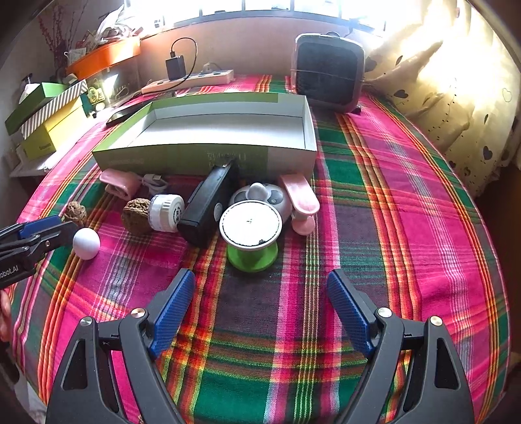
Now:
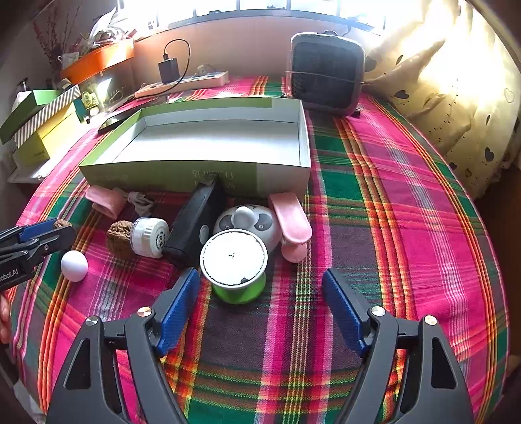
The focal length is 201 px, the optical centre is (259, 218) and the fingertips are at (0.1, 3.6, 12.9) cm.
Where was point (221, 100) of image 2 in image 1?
[229, 95]
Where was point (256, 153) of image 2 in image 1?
[265, 142]
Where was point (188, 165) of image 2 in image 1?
[204, 148]
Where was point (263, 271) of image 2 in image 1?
[277, 236]
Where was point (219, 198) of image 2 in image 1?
[232, 180]
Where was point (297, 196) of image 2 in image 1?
[305, 176]
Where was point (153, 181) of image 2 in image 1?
[168, 163]
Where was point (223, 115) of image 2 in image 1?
[231, 109]
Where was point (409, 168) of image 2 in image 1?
[407, 160]
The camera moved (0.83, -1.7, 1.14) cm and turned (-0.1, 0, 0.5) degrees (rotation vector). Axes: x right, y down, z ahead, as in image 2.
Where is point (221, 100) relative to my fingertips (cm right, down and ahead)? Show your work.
Match in image 1: (229, 95)
Lens distortion: too large to triangulate
Estimated depth ≈ 22.9 cm
Right of the camera ≈ -5.0 cm
Down from the camera ≈ -15.5 cm
Offset = (right, down, depth) − fingertips = (-5.0, -15.5, 22.9) − (0.1, 3.6, 12.9) = (-5.1, -19.1, 10.0) cm
Between the fingers? no
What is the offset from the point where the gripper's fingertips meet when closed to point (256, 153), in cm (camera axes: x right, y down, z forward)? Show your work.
Match in image 1: (265, 142)
Lens distortion: too large to triangulate
Estimated depth ≈ 20.0 cm
Right of the camera ≈ -0.2 cm
Down from the camera ≈ -6.7 cm
Offset = (right, down, depth) − fingertips = (-0.2, -6.7, 20.0) − (0.1, 3.6, 12.9) = (-0.3, -10.3, 7.1) cm
Between the fingers? no
